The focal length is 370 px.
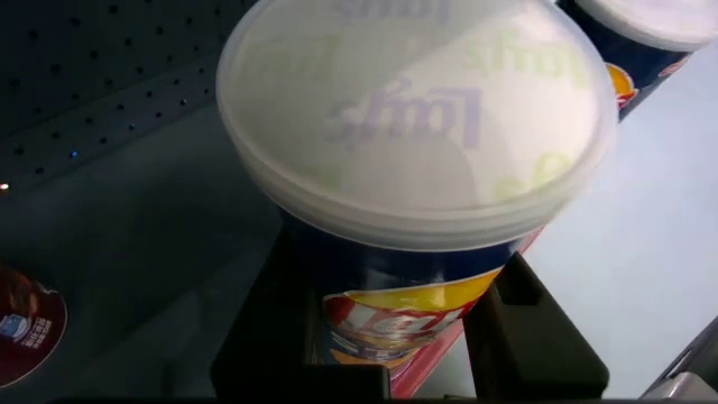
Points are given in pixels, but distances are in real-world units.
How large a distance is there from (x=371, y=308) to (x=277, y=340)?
0.02 m

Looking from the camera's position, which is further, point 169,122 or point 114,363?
point 169,122

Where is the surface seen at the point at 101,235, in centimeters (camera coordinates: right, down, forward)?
(-19.9, 1.9, 27.8)

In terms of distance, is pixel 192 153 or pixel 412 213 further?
pixel 192 153

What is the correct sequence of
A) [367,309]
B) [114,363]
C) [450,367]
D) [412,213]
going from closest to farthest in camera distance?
[412,213] < [367,309] < [114,363] < [450,367]

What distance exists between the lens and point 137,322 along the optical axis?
0.25 metres

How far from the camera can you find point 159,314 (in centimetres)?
25.3

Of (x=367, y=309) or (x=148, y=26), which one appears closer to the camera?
(x=367, y=309)

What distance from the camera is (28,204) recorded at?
283mm

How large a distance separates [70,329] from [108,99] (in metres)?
0.17

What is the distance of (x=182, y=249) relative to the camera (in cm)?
28.0

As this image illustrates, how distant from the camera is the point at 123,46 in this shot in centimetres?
27.0

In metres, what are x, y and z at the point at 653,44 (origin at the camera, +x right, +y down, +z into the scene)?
(0.126, -0.072, 0.159)

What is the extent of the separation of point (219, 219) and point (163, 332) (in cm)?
9.3

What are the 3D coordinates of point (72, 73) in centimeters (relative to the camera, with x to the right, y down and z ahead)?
(-20.6, -9.7, 25.8)

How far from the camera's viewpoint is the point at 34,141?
10.61 inches

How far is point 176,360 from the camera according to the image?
240 millimetres

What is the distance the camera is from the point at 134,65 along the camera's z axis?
0.28m

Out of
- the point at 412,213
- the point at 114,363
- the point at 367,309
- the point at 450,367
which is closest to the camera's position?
the point at 412,213

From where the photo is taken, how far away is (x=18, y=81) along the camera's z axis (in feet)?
0.79

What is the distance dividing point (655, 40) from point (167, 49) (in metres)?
0.32

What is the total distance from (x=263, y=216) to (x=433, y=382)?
7.41 inches

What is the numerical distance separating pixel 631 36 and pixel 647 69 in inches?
0.85
